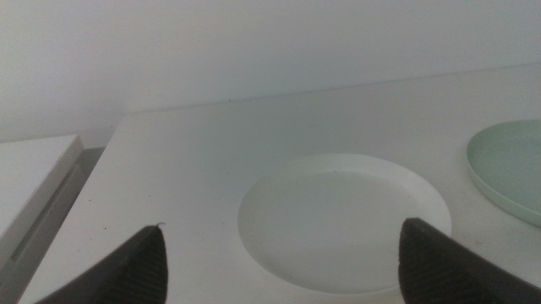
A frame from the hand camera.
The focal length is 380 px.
Which way should the end effector shift to line up with the mint green bowl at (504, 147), left or right?
Answer:
Right.
Along the line the hand is pointing, how far ahead of the fingertips does the mint green bowl lie?
Answer:
29.1 cm.
